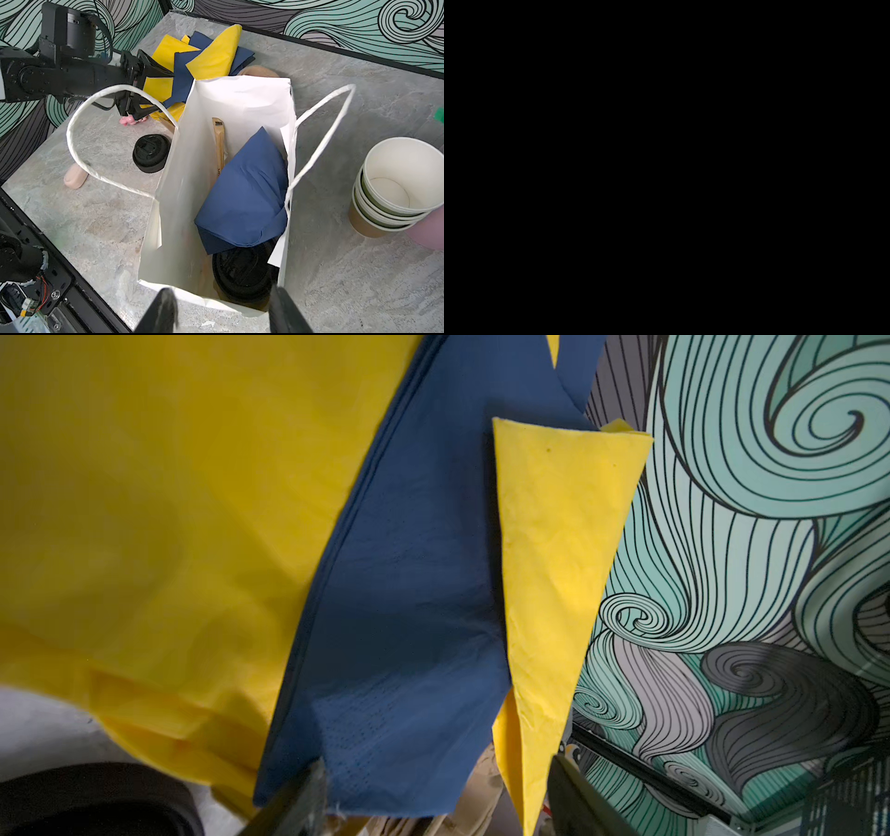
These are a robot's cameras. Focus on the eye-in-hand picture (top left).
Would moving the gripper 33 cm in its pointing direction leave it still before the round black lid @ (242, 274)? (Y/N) N
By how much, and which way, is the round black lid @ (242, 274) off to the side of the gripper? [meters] right by 0.030 m
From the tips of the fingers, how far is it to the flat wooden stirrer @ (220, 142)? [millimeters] approx. 284 mm
